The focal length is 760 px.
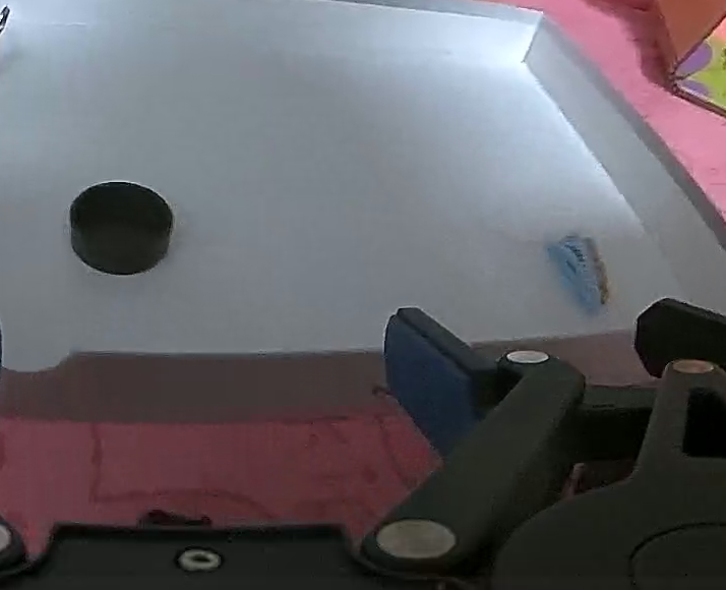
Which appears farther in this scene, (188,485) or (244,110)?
(244,110)

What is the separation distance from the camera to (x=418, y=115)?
13.63 inches

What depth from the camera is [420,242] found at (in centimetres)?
28.7

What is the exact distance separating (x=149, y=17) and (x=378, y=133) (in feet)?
0.41

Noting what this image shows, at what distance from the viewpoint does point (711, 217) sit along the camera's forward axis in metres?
0.30

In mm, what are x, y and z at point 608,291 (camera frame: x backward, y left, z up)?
(-298, -100, -2)

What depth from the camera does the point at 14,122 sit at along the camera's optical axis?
26.4 cm

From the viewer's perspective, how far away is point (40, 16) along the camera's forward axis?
314 mm

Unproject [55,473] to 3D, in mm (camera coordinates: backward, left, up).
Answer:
(-184, 77, -49)

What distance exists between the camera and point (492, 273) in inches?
11.29

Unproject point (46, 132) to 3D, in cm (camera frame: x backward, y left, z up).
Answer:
(-26.6, 12.0, 6.0)

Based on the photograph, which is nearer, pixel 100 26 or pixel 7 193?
pixel 7 193

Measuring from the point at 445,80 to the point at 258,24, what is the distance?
0.326 feet

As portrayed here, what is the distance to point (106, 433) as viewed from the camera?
7.72 inches

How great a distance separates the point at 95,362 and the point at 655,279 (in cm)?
23.6

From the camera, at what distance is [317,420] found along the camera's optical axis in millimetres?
219

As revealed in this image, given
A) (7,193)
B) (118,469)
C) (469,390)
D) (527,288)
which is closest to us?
(469,390)

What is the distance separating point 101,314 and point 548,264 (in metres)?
0.17

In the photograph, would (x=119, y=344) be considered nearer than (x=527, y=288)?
Yes

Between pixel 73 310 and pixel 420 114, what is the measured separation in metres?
0.19

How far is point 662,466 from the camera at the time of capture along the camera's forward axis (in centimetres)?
7.7

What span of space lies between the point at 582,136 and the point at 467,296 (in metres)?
0.15

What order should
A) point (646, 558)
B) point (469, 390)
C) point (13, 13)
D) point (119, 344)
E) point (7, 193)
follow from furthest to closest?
1. point (13, 13)
2. point (7, 193)
3. point (119, 344)
4. point (469, 390)
5. point (646, 558)
